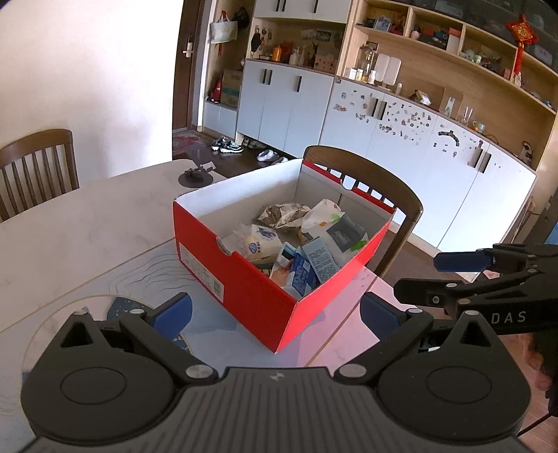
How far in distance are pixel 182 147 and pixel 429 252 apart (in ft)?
7.965

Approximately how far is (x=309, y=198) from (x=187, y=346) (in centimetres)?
34.8

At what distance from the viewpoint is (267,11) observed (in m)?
1.674

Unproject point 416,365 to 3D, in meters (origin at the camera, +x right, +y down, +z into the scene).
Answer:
(0.036, 0.035, 0.055)

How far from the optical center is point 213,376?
60 millimetres

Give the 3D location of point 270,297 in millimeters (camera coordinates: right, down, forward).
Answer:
(-6, 61, 243)

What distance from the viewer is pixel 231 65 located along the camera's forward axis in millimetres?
2315

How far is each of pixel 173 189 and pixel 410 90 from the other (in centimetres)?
188.1

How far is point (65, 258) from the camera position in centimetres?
30.9

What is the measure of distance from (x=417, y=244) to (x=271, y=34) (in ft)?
7.644

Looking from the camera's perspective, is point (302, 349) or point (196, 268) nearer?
point (302, 349)

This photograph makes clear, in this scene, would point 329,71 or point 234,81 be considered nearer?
point 329,71

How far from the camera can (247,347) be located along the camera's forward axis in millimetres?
278

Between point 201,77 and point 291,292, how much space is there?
2900 mm

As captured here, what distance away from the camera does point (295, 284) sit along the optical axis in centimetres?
30.6

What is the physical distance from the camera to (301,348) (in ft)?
0.943

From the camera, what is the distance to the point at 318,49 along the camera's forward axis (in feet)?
6.117

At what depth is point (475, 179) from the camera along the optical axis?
1316mm

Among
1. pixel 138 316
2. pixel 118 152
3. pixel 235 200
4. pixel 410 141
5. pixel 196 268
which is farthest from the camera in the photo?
pixel 410 141

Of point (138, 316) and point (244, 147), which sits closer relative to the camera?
point (138, 316)

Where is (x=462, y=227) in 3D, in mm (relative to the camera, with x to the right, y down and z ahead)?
(1290, -38, 1498)

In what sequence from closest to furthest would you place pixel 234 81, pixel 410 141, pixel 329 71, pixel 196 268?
1. pixel 196 268
2. pixel 410 141
3. pixel 329 71
4. pixel 234 81

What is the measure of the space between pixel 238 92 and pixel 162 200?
2.233 m
